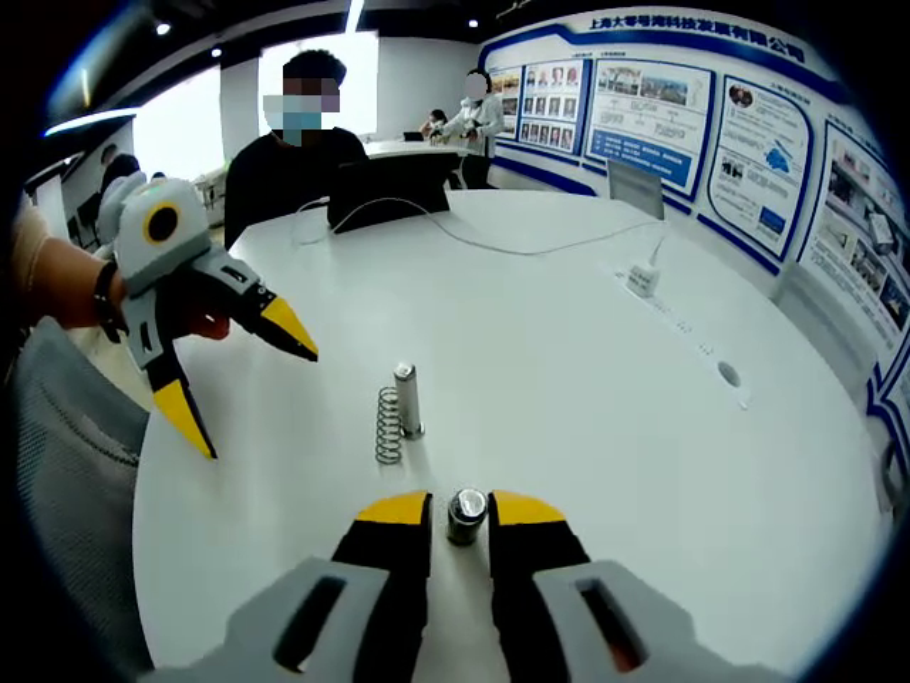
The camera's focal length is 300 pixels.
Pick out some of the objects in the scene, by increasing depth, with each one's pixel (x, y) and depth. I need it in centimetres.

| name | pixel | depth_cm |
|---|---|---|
| metal spring | [388, 421] | 19.3 |
| white power adapter | [643, 278] | 32.6 |
| black laptop | [383, 189] | 45.5 |
| gray mesh chair | [636, 187] | 112.6 |

